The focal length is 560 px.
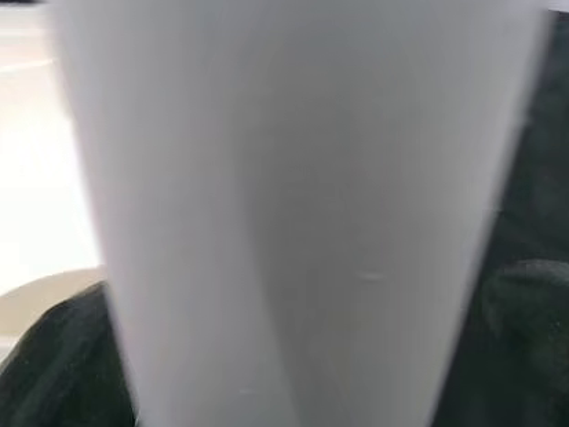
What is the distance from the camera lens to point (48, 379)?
63mm

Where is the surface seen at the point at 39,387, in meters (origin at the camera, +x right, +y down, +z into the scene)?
(-0.028, 0.020, 0.062)

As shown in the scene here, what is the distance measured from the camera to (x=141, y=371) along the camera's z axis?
0.241ft

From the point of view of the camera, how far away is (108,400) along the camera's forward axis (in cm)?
7.0

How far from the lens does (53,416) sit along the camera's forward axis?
0.06 m

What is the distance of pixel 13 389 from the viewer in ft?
0.21

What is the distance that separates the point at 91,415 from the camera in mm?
67

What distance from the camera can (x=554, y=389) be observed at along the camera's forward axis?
0.08 metres

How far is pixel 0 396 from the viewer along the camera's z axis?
63mm

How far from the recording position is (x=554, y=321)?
0.08 m
